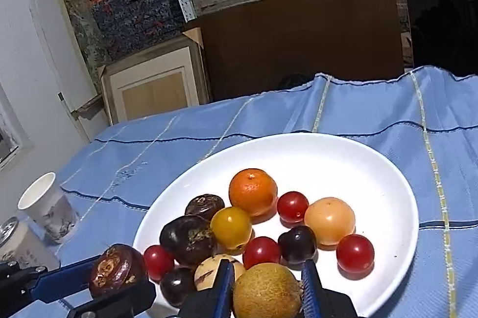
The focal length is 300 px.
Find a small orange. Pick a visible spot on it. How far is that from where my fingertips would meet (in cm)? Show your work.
Where the fingertips would meet: pixel (270, 275), depth ~ 12.9 cm
Small orange: pixel (251, 189), depth ~ 27.5 cm
Forward = object depth - fingertip depth = 27.5 - 12.9 = 14.6 cm
Right of the fingertips ~ -1.7 cm
Down from the fingertips ~ -4.0 cm
Total distance = sqrt(forward**2 + right**2 + down**2) = sqrt(14.6**2 + (-1.7)**2 + (-4.0)**2) = 15.2 cm
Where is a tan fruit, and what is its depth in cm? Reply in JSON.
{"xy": [267, 295], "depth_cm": 10.8}
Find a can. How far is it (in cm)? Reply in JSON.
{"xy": [14, 242], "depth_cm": 25.0}
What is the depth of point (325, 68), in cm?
113.5
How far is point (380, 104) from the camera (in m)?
0.415
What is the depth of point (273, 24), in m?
1.080
